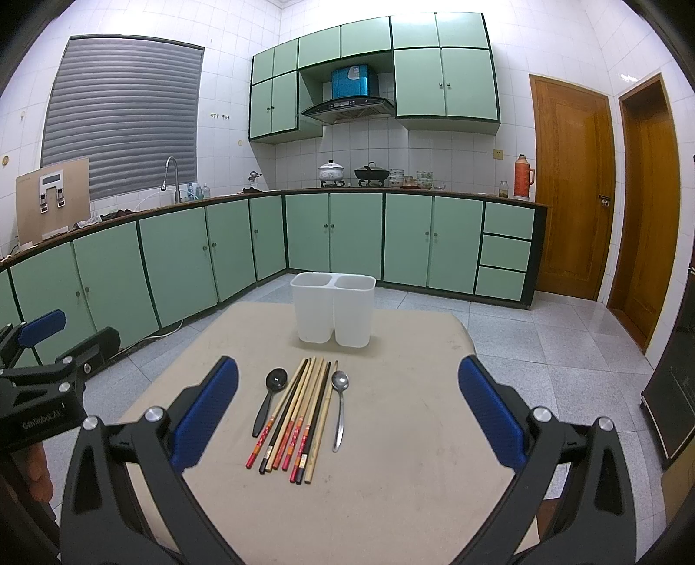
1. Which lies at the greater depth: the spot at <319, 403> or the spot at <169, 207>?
The spot at <169, 207>.
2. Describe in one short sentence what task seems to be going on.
A robot seems to be about to sort chopsticks and spoons into a two-part holder.
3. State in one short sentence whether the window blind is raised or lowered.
The window blind is lowered.
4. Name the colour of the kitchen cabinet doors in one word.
Green
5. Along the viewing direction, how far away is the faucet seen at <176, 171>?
Approx. 1.59m.
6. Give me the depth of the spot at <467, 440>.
Approx. 0.28m.
